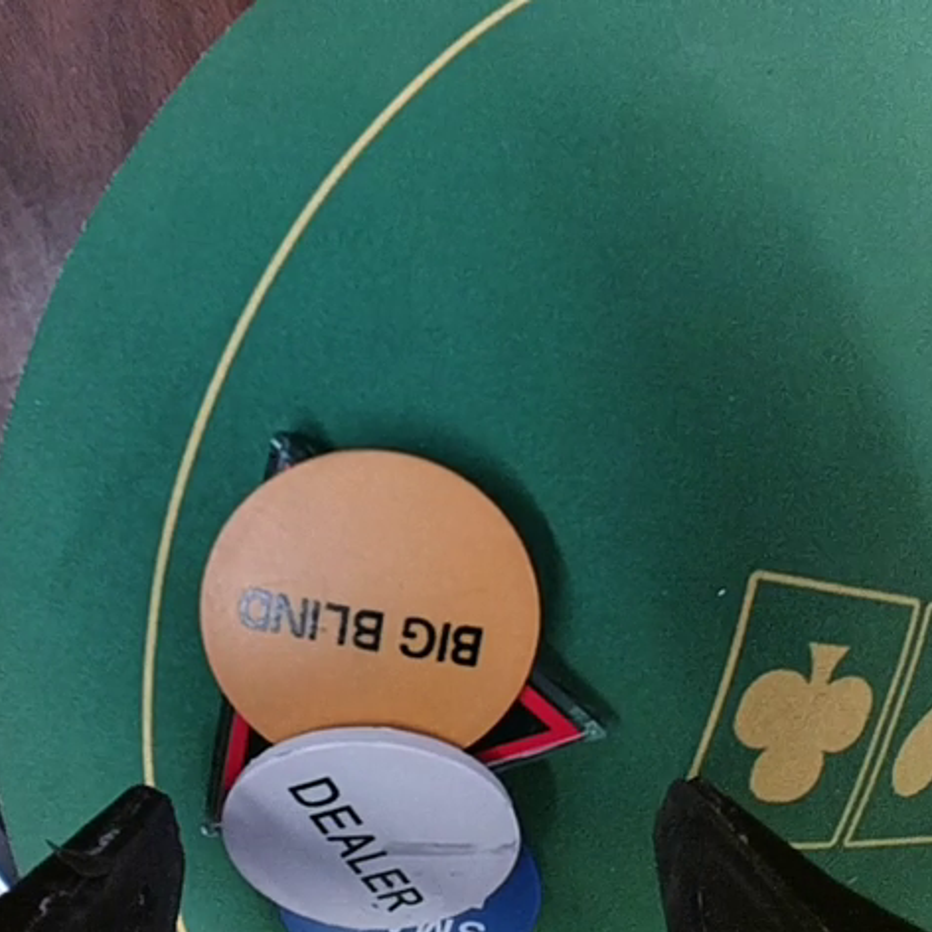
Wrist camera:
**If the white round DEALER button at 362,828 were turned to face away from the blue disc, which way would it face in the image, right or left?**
left

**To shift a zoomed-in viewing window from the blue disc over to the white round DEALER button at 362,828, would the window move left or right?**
left

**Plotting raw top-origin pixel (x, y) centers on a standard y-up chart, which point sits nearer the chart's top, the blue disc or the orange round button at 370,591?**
the blue disc

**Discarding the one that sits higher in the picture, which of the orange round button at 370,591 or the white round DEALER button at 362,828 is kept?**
the white round DEALER button

